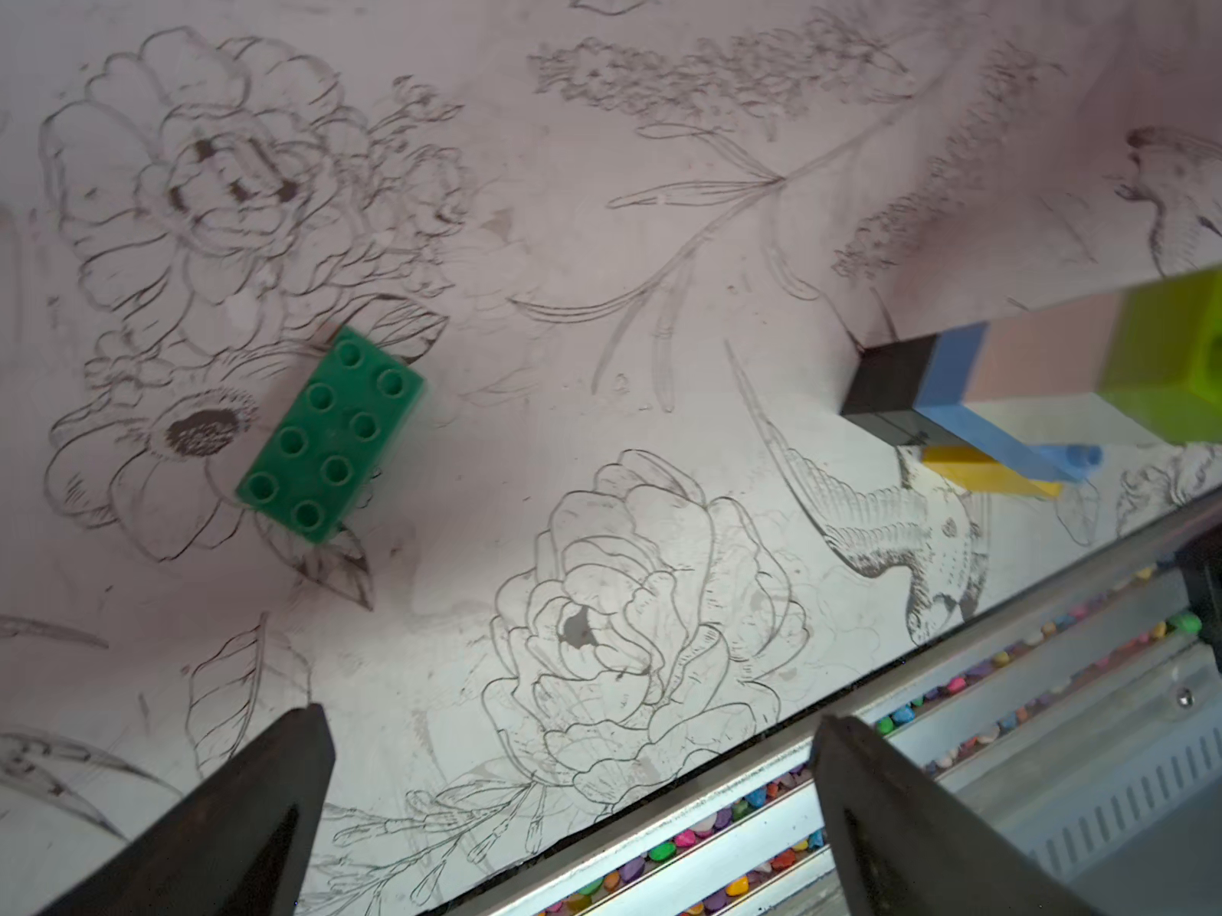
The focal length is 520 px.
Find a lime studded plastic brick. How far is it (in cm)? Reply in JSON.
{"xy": [310, 470], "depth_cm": 16.7}
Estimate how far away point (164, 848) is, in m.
0.06
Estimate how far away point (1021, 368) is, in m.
0.16
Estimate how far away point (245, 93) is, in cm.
18.2
